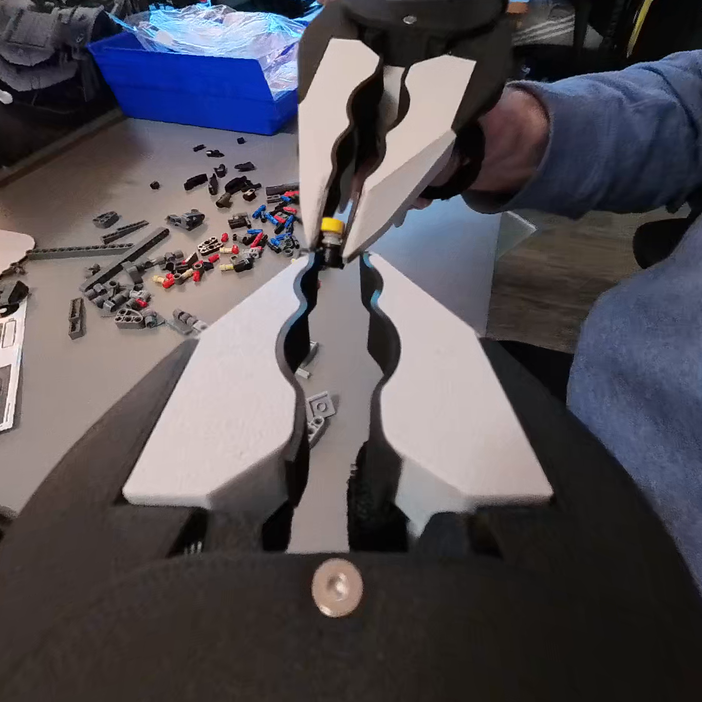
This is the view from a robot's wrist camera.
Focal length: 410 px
Prompt: Looking at this photo, what's the depth of the grey table at (x=72, y=383)?
A: 60.4 cm B: 86.1 cm C: 29.7 cm D: 42.3 cm
Response: C

Prompt: Looking at this photo, what's the depth of the blue bin at (x=195, y=84)?
A: 51.9 cm B: 36.0 cm
Response: A

Prompt: Looking at this photo, what's the depth of pixel (x=191, y=111)?
A: 79.9 cm B: 55.8 cm
Response: B

Prompt: Looking at this photo, what's the depth of pixel (x=143, y=176)?
A: 207.0 cm B: 100.5 cm C: 48.8 cm D: 23.7 cm
Response: C

Prompt: Looking at this photo, what's the depth of pixel (x=82, y=110)?
A: 6.0 cm B: 27.2 cm C: 58.0 cm D: 12.8 cm
Response: C

Prompt: Looking at this photo, what's the depth of pixel (x=572, y=247)?
A: 99.6 cm B: 386.0 cm C: 245.8 cm D: 156.5 cm
Response: D

Prompt: How much extra depth does pixel (x=460, y=243) have over pixel (x=191, y=498)?
A: 47.4 cm B: 33.0 cm
Response: B

Prompt: Estimate the camera's range to pixel (x=542, y=31).
A: 107.2 cm B: 73.2 cm C: 157.1 cm
Response: C

